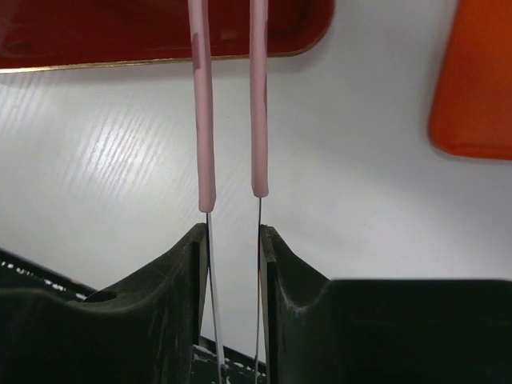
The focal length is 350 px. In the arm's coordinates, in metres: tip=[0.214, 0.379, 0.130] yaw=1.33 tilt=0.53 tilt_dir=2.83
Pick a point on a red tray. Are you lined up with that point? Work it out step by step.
Red tray: pixel (8, 35)
Where the gripper would land: (235, 161)
Error right in the image ≈ -0.146 m
Error up in the image ≈ 0.088 m
Image right, in the arm's axes = (cos(yaw), sin(yaw)) = (cos(1.33), sin(1.33)) = (0.238, 0.971)
Image up, in the arm's axes = (-sin(yaw), cos(yaw)) = (-0.971, 0.238)
Move = error right × image right + error up × image up = -0.146 × (0.238, 0.971) + 0.088 × (-0.971, 0.238) = (-0.120, -0.121) m
Goal = tip + move = (0.214, 0.379) + (-0.120, -0.121) = (0.094, 0.258) m
Distance to move = √((-0.120)² + (-0.121)²) = 0.170 m
Lined up (within 0.02 m)? 0.170 ≥ 0.02, so no
